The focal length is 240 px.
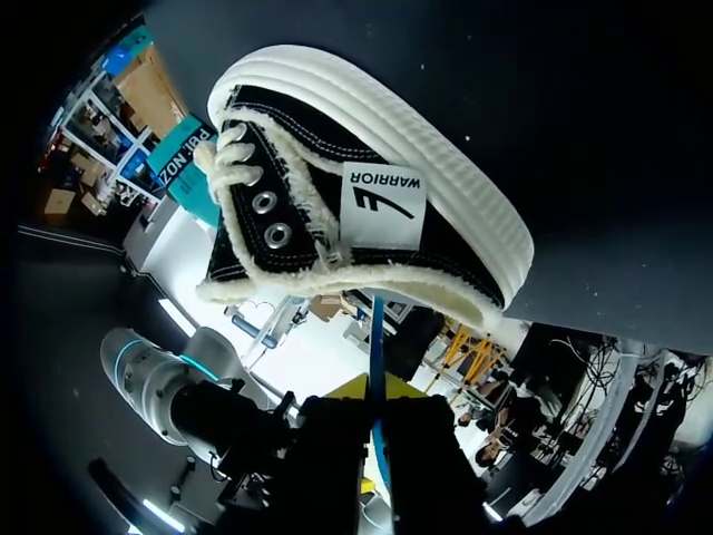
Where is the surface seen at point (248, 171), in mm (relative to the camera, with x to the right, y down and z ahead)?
(-56, -52, 89)

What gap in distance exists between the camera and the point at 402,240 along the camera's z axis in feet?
0.308

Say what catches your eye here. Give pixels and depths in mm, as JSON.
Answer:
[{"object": "shoe", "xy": [367, 191], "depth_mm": 86}]

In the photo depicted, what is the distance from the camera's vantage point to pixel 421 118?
3.52 inches

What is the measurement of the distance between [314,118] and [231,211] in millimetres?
56

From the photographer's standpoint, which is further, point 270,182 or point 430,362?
point 430,362

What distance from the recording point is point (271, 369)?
2.865 meters

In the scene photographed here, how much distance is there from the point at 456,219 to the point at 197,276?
3464 mm

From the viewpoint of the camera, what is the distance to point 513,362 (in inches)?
42.21

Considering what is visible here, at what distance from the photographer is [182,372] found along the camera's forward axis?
167mm

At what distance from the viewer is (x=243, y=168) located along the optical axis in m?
0.088

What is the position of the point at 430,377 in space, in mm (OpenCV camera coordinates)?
(946, 1486, 3437)

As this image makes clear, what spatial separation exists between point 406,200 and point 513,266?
0.210 ft

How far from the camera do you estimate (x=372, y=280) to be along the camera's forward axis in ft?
0.307

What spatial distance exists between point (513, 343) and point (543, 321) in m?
2.927

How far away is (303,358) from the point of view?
116.53 inches

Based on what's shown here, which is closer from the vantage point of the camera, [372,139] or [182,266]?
[372,139]

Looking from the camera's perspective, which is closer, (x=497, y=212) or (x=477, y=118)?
(x=477, y=118)
